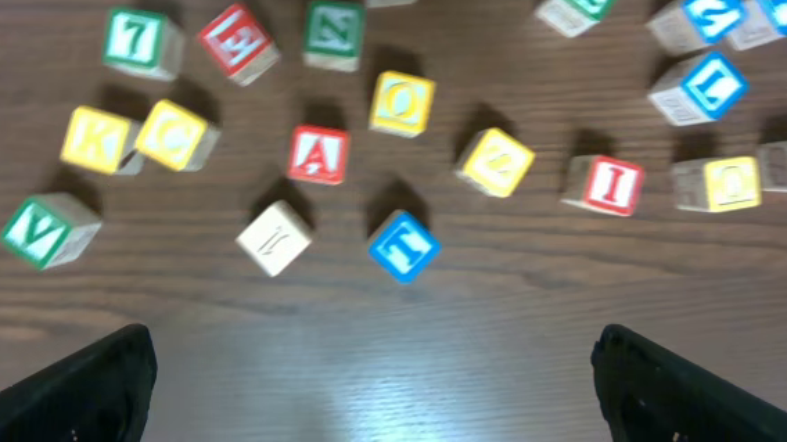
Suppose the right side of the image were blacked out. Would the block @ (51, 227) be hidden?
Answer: no
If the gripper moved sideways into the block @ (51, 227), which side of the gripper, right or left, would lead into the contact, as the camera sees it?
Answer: left
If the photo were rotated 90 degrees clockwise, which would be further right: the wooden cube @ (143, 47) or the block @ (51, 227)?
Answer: the wooden cube
